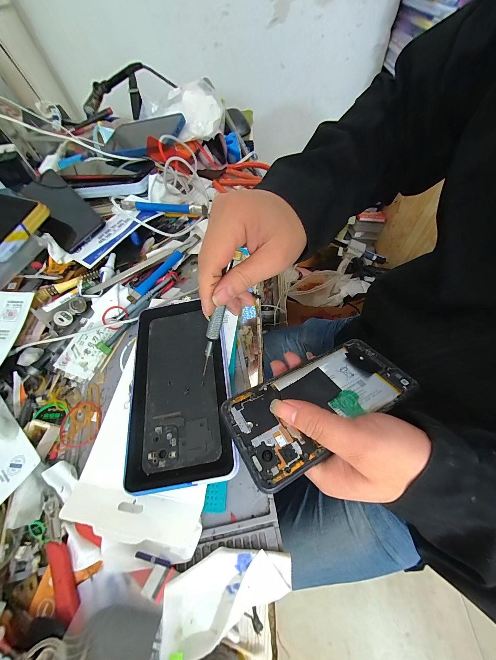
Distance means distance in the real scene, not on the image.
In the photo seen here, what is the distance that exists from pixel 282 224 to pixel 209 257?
61mm

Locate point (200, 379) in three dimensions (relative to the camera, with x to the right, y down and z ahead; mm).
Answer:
(-48, 50, 234)

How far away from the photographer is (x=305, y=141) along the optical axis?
87.7 centimetres

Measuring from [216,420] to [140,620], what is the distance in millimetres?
143

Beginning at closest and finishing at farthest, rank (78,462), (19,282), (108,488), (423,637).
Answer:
(108,488), (78,462), (19,282), (423,637)

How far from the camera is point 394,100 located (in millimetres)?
240

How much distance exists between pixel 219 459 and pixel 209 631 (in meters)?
0.10

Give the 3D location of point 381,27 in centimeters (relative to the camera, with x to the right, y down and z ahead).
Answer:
(38.7, -87.6, 68.3)

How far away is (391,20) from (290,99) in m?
0.29

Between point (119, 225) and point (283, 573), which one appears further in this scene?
point (119, 225)

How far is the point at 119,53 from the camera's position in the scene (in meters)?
0.59

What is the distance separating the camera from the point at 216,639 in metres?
0.15

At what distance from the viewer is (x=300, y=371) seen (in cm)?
21.2

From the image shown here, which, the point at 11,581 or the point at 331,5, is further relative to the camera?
the point at 331,5

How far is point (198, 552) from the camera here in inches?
7.08

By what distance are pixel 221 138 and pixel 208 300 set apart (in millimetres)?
409

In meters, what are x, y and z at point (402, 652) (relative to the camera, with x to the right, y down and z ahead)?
(0.407, 0.852, 0.599)

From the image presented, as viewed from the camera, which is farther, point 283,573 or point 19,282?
point 19,282

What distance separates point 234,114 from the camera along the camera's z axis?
21.89 inches

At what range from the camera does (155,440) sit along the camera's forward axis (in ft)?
0.69

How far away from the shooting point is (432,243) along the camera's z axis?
66.8 centimetres

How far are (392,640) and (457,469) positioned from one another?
932mm

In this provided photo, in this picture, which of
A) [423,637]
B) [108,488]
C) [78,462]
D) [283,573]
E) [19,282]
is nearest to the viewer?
[283,573]
